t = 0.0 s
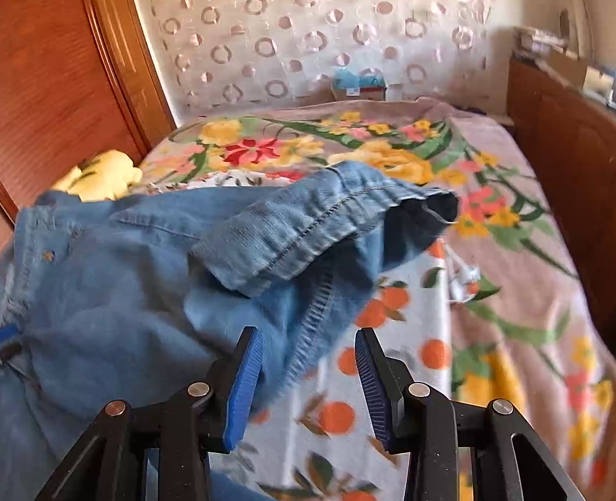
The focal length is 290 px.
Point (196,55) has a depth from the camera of 1.55 m.
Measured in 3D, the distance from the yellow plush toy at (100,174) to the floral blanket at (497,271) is 1.09 m.
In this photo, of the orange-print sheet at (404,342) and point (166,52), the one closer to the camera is the orange-print sheet at (404,342).
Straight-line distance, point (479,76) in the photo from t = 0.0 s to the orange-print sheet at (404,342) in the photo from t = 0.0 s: 1.93 m.
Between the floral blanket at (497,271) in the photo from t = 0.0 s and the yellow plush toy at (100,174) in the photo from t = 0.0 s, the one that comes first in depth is the floral blanket.
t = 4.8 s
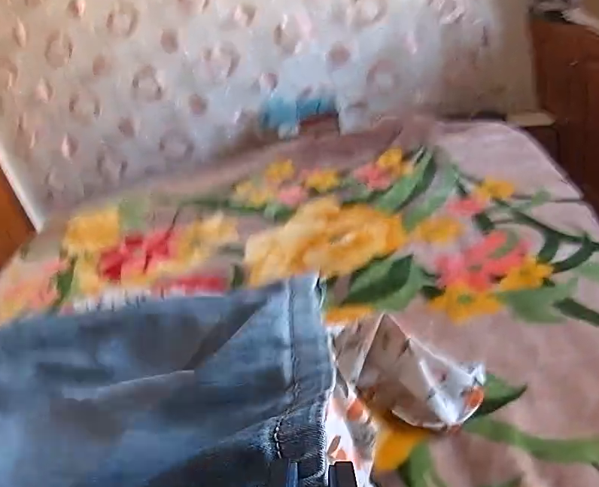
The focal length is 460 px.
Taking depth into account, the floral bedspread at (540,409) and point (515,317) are 0.16 m apart.
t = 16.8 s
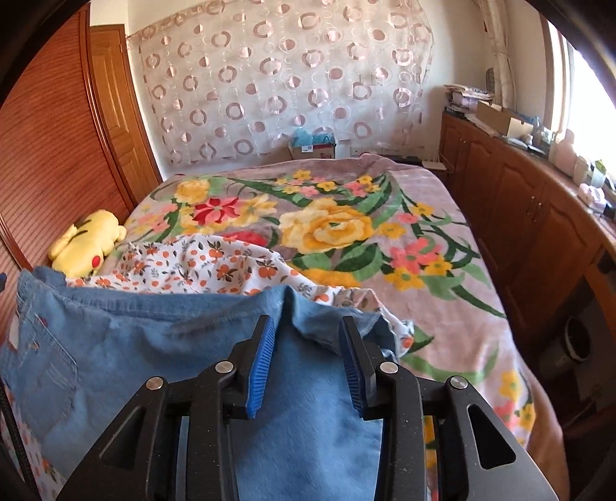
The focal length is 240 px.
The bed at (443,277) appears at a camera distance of 0.55 m.
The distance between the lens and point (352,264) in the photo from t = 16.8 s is 0.62 m.
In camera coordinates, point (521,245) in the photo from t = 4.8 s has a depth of 0.73 m.
